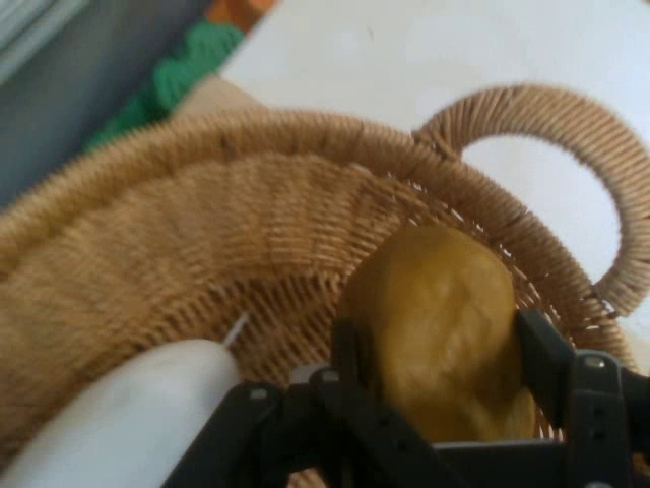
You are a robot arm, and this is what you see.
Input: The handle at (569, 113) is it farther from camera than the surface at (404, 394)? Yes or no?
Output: Yes
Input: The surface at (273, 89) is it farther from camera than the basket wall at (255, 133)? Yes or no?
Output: Yes
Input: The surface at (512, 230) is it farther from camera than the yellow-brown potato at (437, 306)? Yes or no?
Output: Yes
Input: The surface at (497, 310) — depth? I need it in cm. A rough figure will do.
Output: 17
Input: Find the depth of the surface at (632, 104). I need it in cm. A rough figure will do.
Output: 41
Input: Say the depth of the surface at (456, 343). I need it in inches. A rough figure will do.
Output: 6
